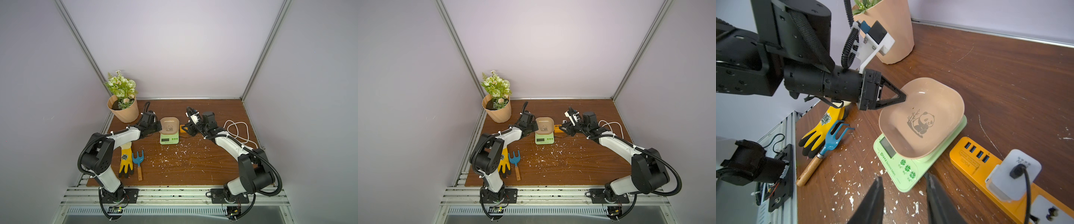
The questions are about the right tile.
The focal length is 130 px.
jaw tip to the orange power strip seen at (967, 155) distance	16 cm
